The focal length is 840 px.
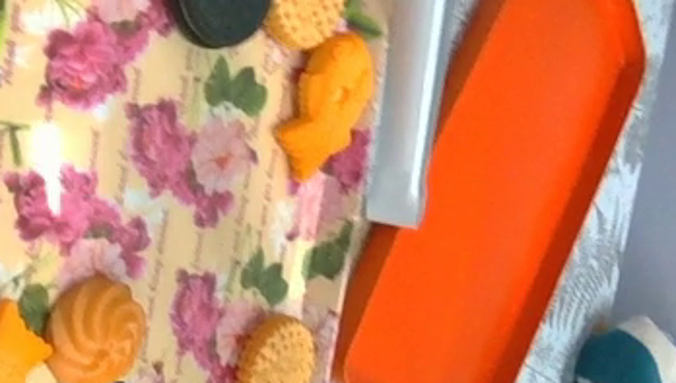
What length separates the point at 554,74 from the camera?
58.0 centimetres

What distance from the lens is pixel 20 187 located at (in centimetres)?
26.2

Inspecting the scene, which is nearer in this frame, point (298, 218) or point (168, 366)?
point (168, 366)

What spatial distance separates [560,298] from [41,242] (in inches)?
18.68

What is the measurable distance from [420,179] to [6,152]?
0.715 feet

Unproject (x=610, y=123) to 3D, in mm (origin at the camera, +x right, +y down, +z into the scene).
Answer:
(186, -45, 653)

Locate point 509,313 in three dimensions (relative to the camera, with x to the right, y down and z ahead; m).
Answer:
(0.111, 0.084, 0.592)

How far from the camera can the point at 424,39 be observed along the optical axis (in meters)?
0.39

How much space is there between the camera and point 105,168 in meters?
0.29

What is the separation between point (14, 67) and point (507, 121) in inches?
13.65

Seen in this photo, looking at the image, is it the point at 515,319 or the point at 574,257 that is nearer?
the point at 515,319

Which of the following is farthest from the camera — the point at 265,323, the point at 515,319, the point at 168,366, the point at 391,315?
the point at 515,319

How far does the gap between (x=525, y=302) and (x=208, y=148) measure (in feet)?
1.12

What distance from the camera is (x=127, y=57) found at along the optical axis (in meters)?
0.29

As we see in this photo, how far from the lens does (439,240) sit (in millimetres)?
499

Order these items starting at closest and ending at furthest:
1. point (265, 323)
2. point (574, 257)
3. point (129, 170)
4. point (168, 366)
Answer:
point (129, 170), point (168, 366), point (265, 323), point (574, 257)

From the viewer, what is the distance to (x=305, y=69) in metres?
0.36

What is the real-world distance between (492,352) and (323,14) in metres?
0.30

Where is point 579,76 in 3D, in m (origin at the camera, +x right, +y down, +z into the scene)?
(0.153, -0.072, 0.608)

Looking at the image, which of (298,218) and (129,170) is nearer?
(129,170)

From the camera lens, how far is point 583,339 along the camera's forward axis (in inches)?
28.16

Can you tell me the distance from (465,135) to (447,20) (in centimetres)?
10.1

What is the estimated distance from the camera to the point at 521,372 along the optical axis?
0.58 metres
